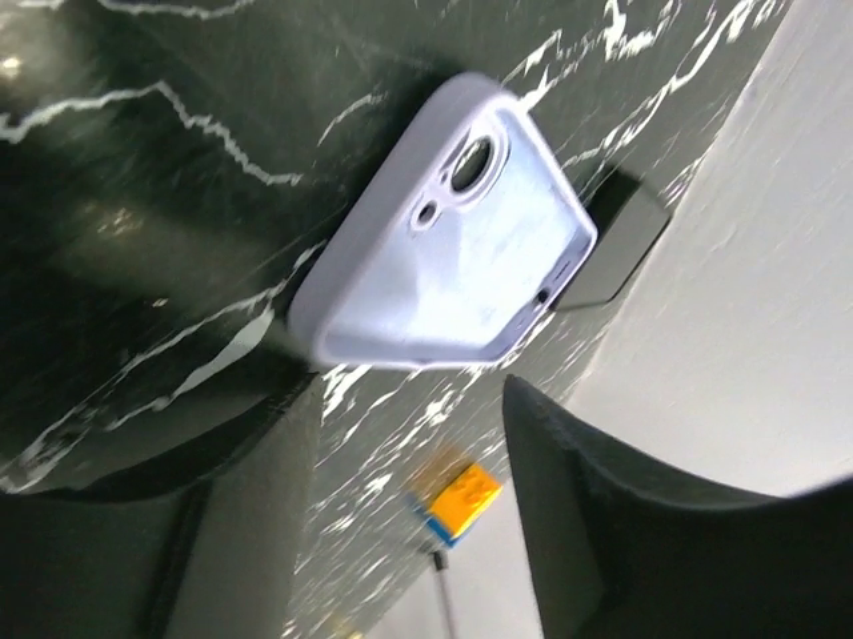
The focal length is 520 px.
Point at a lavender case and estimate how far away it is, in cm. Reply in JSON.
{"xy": [469, 232], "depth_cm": 16.1}
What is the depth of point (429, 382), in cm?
23.3
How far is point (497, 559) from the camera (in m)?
0.81
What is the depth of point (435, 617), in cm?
76.8
